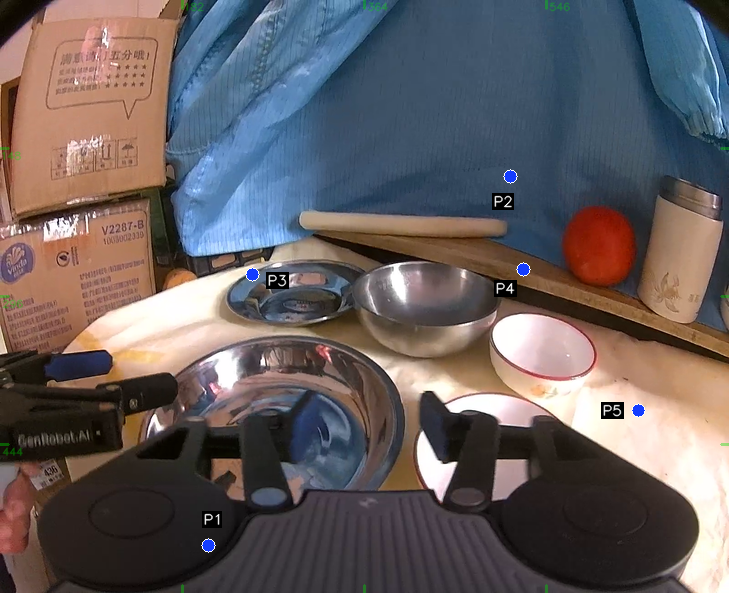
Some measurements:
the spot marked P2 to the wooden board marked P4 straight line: 11.5 cm
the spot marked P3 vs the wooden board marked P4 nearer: The wooden board marked P4
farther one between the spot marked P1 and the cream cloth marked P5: The cream cloth marked P5
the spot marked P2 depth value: 32.8 cm
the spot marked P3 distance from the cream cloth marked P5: 43.3 cm
